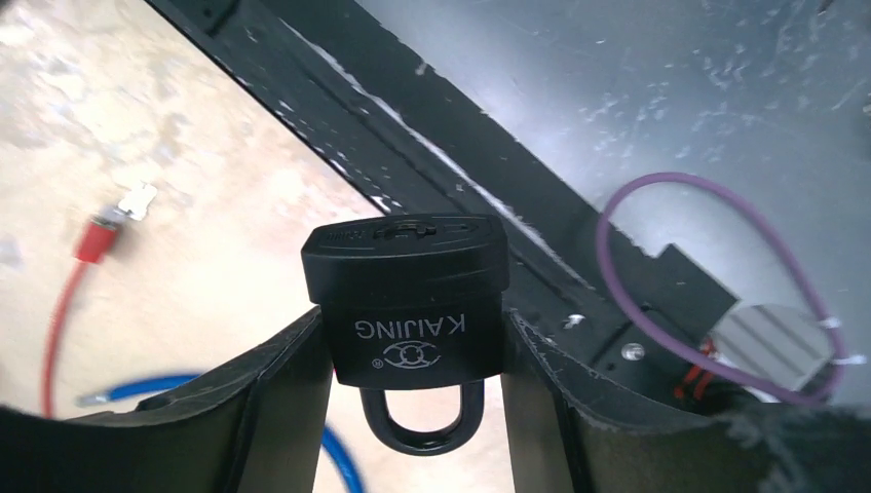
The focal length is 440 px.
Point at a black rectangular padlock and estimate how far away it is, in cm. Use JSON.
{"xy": [407, 272], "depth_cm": 11.5}
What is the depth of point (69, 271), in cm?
38.0
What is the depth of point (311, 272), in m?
0.120
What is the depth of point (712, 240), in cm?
33.0
